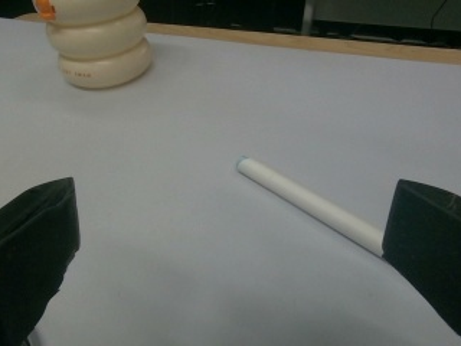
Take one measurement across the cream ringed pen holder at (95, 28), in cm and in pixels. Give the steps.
Physical size ≈ 9.5 cm
Opposite edges: (51, 43), (147, 43)
Size in pixels = 147 - 51 = 96 px
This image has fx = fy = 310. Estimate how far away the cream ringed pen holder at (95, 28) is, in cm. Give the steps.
Depth = focal length · physical size / size in pixels = 310 · 9.5 / 96 = 30.7 cm
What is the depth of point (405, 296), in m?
0.152
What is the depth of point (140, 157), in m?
0.244
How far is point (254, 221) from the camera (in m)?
0.192
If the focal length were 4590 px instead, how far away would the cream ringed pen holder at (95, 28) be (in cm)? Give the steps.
Depth = focal length · physical size / size in pixels = 4590 · 9.5 / 96 = 454.2 cm
